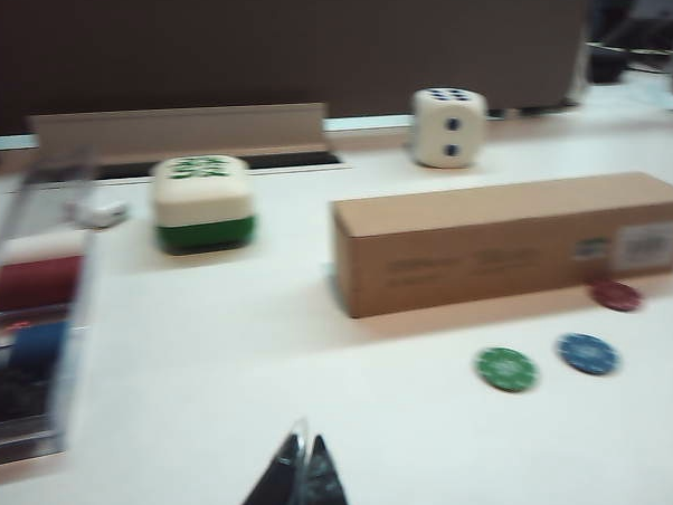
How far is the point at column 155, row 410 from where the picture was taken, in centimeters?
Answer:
29.8 centimeters
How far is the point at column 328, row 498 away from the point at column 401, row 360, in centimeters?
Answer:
25.9 centimeters
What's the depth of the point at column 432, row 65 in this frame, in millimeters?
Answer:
741 millimeters
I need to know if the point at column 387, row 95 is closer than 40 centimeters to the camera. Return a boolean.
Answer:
false
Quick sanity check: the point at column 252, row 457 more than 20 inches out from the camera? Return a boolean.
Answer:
false
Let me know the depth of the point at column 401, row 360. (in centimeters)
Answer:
33.2 centimeters
